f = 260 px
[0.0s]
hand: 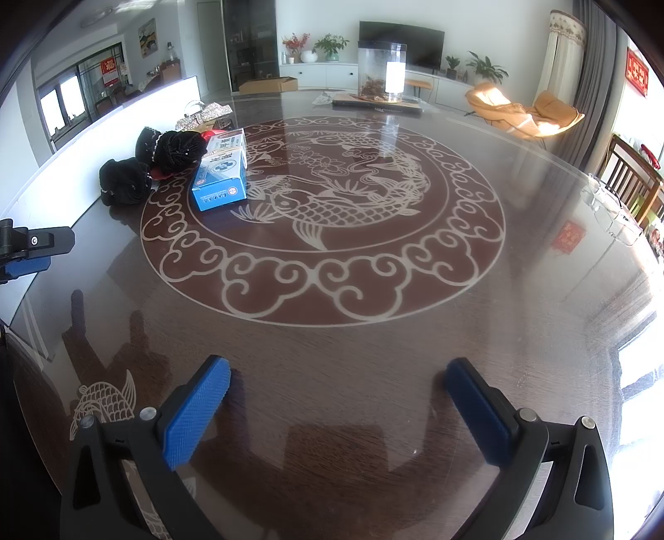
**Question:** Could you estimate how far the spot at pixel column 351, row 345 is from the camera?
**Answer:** Around 4.8 inches.

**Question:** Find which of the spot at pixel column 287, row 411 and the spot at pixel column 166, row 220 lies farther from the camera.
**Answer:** The spot at pixel column 166, row 220.

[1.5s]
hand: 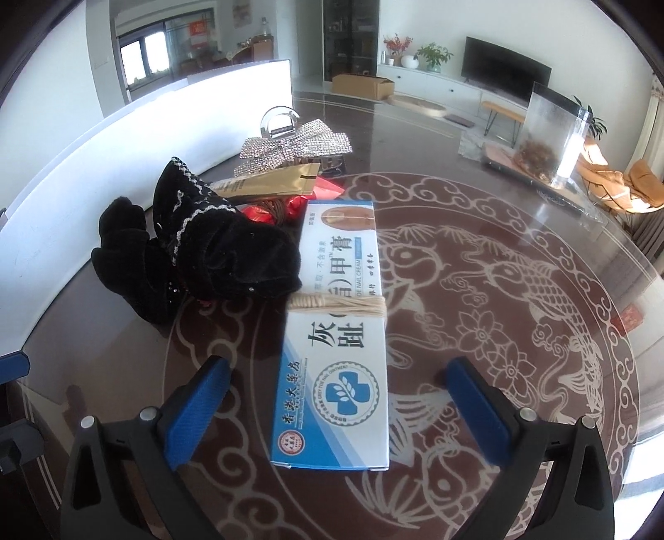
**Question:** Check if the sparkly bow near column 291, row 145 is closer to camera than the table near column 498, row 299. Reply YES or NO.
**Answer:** NO.

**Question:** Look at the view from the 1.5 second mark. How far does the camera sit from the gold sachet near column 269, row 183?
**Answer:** Around 5.7 inches.

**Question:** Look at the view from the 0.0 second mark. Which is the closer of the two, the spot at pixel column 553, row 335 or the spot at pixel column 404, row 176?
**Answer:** The spot at pixel column 553, row 335.

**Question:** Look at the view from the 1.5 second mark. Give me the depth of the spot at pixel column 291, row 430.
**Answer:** Around 3.0 inches.

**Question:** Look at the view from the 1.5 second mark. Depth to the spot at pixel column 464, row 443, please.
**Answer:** Around 3.5 inches.

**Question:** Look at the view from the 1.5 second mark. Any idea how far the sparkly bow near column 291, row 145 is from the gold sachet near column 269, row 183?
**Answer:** Around 1.4 inches.

